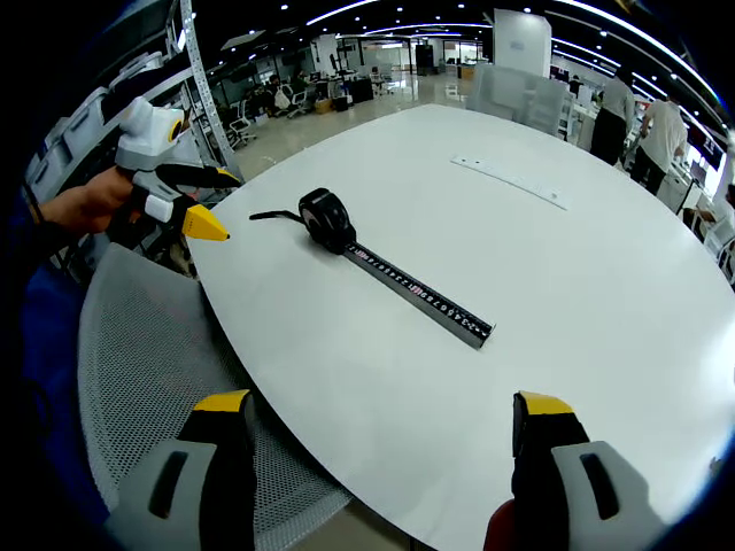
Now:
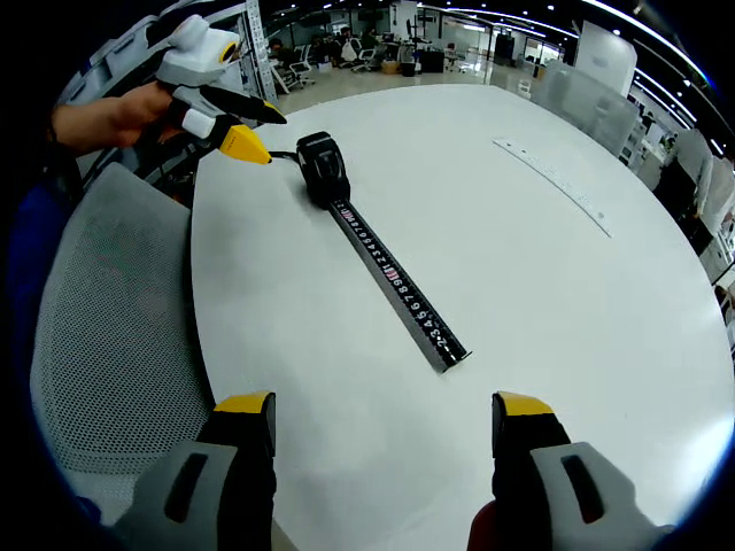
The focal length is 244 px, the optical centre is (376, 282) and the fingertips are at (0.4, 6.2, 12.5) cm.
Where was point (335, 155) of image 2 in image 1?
[340, 207]
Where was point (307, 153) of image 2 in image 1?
[314, 209]
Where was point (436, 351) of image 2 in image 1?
[472, 334]
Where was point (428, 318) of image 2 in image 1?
[456, 313]
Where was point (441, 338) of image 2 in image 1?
[470, 323]
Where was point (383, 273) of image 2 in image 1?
[410, 292]
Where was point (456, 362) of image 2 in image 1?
[487, 336]
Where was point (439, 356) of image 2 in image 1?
[474, 337]
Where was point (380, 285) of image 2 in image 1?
[412, 302]
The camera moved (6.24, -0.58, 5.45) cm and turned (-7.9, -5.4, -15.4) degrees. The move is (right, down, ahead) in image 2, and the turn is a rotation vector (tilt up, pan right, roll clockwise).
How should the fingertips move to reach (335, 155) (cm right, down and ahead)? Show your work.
Match in image 1: (340, 207)
Lens distortion: too large to triangulate
Depth ≈ 25.7 cm
Right of the camera ≈ -4.8 cm
Down from the camera ≈ -15.0 cm
Offset = (right, down, depth) − fingertips = (-4.8, -15.0, 25.7) − (0.4, 6.2, 12.5) = (-5.2, -21.2, 13.2) cm
Between the fingers? no
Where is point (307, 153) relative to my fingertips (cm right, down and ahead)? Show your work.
Match in image 1: (314, 209)
Lens distortion: too large to triangulate
Depth ≈ 25.0 cm
Right of the camera ≈ -8.1 cm
Down from the camera ≈ -15.2 cm
Offset = (right, down, depth) − fingertips = (-8.1, -15.2, 25.0) − (0.4, 6.2, 12.5) = (-8.5, -21.4, 12.5) cm
Between the fingers? no
